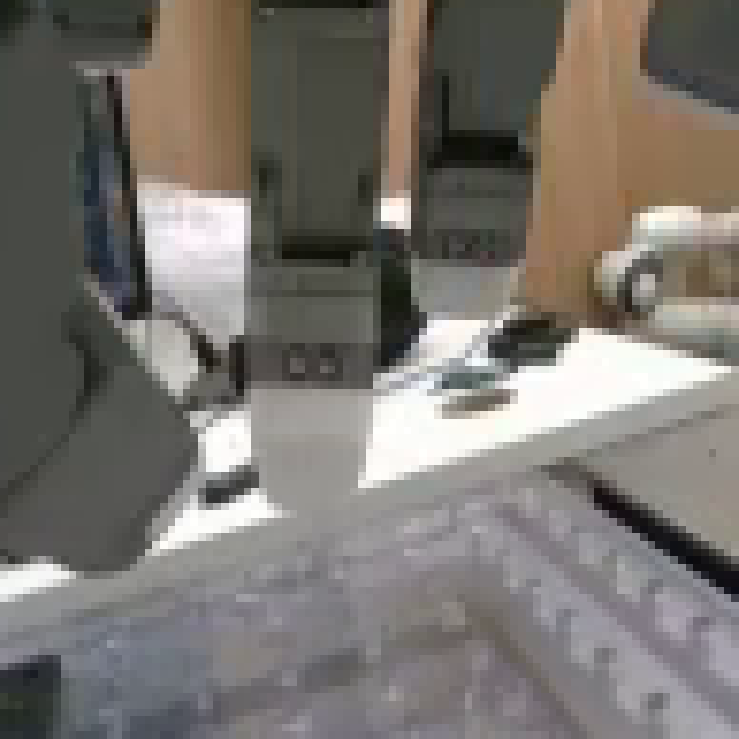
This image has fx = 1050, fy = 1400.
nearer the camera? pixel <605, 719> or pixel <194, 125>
pixel <605, 719>
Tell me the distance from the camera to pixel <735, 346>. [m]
2.65
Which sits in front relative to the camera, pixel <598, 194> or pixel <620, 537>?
pixel <620, 537>
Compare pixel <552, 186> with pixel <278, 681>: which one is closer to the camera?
pixel <278, 681>
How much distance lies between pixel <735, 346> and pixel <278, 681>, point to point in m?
2.53
